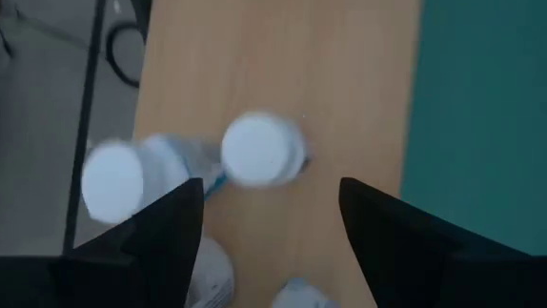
(1) what is distance of the white-capped bottle at (261,148) to the camera
Solution: ~149 mm
(2) Give the horizontal offset in the image from the fingertips to the white-capped bottle at (261,148).
Solution: 2 mm to the left
